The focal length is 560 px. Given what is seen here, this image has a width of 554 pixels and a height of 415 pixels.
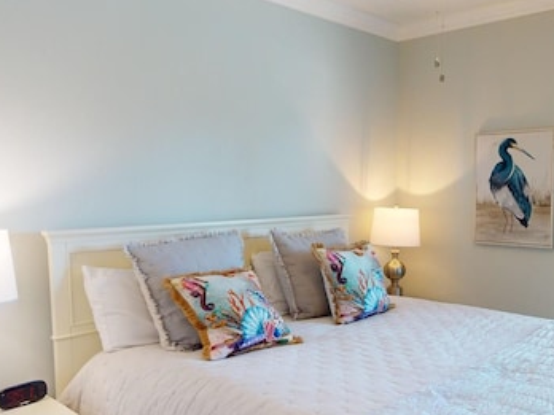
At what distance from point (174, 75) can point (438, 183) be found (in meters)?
2.10

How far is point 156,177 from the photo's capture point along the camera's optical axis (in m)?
3.12

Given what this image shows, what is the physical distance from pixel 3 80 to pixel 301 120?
1741 mm

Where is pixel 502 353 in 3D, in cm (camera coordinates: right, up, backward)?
(93, -61, -219)

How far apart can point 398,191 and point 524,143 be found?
3.66 feet

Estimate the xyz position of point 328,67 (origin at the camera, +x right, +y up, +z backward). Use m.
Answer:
(0.37, 0.97, -3.92)

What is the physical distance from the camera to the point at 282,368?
2.15m

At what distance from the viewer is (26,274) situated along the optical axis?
2696 millimetres

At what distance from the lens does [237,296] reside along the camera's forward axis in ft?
8.07

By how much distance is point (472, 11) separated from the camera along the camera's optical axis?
383cm

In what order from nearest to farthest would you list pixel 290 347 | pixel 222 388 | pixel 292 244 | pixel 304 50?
pixel 222 388 → pixel 290 347 → pixel 292 244 → pixel 304 50

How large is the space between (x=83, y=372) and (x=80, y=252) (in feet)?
1.84

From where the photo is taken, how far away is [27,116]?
2714 millimetres

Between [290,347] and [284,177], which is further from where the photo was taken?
[284,177]

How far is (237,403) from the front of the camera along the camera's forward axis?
1873 mm

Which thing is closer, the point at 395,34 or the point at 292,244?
the point at 292,244

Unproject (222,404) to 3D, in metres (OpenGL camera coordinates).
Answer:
(-0.18, -0.67, -1.90)

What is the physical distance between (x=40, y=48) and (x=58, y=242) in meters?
0.88

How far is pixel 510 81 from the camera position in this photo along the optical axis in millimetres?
3690

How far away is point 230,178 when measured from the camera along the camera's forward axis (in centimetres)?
342

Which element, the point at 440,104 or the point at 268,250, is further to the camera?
the point at 440,104

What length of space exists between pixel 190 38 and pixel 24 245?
1.39 meters

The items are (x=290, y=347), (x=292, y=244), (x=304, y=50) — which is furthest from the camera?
(x=304, y=50)
